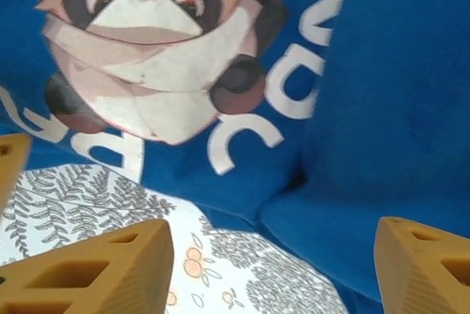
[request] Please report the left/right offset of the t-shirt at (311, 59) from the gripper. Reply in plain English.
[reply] Probably 1.6 centimeters to the right.
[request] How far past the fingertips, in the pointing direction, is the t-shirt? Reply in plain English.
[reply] 7.7 centimeters.
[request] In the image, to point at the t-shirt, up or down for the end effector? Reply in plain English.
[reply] Shift up, then it points at the t-shirt.
